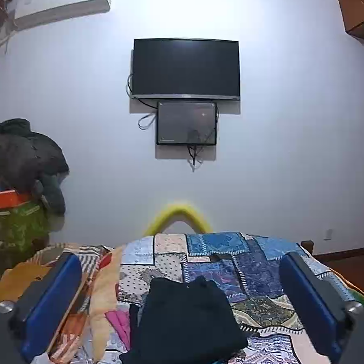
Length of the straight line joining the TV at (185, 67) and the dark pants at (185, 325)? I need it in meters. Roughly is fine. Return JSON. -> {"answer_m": 1.5}
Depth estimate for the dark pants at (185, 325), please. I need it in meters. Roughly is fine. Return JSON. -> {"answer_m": 0.5}
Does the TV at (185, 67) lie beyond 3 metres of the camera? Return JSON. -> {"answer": false}
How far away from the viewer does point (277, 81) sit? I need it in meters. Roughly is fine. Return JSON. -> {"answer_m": 1.6}
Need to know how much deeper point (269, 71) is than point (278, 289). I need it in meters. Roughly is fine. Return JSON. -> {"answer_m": 0.9}
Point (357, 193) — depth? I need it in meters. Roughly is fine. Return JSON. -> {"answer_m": 1.8}
